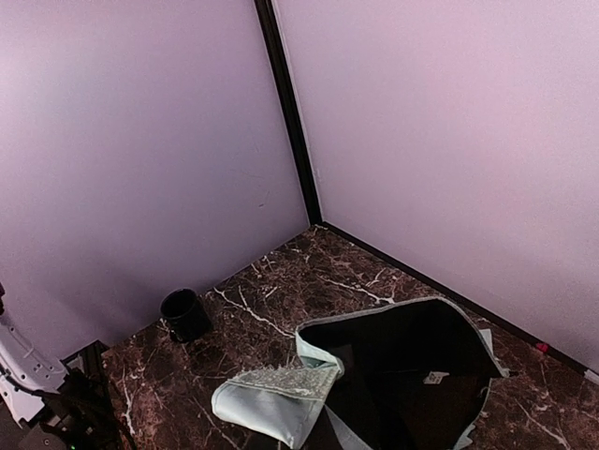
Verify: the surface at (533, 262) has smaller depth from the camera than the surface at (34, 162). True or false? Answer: True.
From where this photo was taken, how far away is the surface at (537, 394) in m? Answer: Roughly 0.374 meters.
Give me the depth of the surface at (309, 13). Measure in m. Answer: Roughly 0.590 meters.
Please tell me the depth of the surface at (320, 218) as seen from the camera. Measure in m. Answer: Roughly 0.988 meters.
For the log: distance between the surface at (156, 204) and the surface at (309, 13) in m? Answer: Roughly 0.552 meters.
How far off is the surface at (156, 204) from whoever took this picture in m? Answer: Roughly 0.705 meters.
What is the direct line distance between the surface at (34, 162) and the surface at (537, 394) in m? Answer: Roughly 1.036 meters.
